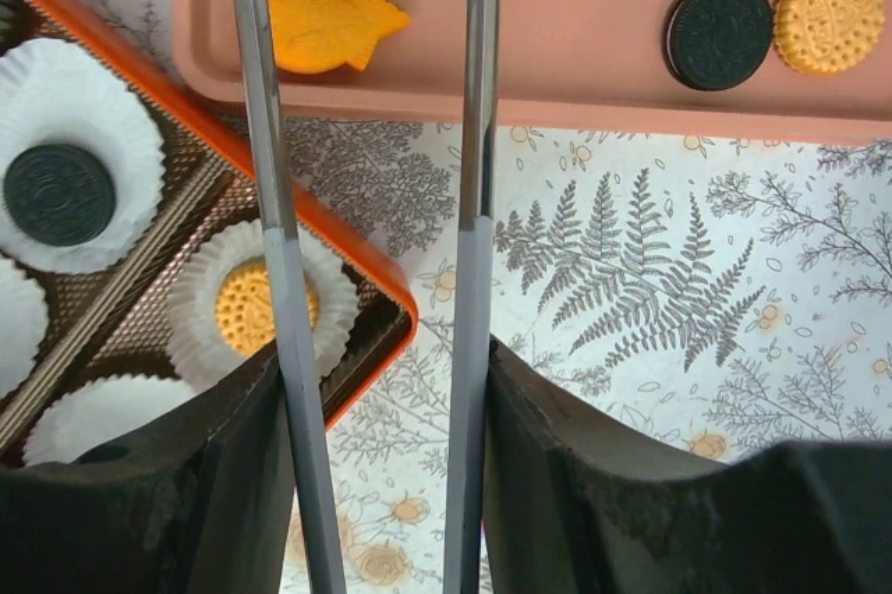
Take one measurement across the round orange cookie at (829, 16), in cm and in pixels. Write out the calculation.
Physical span ~ 4.8 cm
Edges: (775, 16), (884, 16)
Apparent span = 884 - 775 = 109 px
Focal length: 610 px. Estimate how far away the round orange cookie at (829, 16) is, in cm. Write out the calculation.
Distance = focal length * physical span / apparent span = 610 * 4.8 / 109 = 26.9 cm
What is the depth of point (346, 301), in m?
0.29
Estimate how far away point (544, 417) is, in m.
0.09
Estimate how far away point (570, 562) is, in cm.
6.0
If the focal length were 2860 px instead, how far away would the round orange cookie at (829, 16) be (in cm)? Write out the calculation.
Distance = focal length * physical span / apparent span = 2860 * 4.8 / 109 = 125.9 cm
